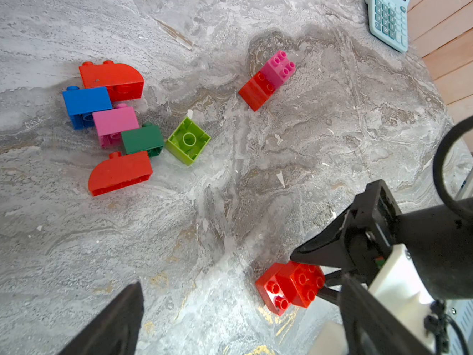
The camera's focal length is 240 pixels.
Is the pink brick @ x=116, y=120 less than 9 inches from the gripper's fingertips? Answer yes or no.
yes
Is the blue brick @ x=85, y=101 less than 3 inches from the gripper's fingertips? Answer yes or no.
no
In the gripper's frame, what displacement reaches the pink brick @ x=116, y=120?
left by 4.1 inches; up by 0.9 inches; forward by 5.0 inches
